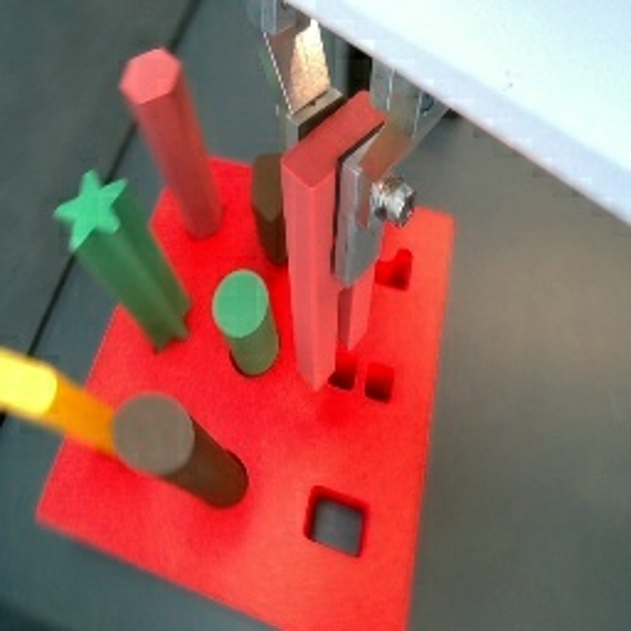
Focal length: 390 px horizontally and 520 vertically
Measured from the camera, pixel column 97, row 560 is 276 mm away.
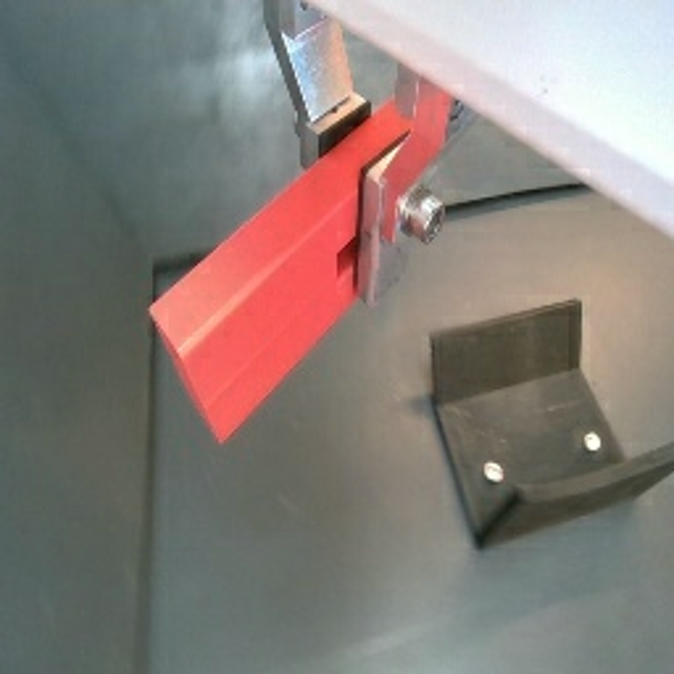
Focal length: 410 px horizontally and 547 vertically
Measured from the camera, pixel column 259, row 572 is 256 mm away.
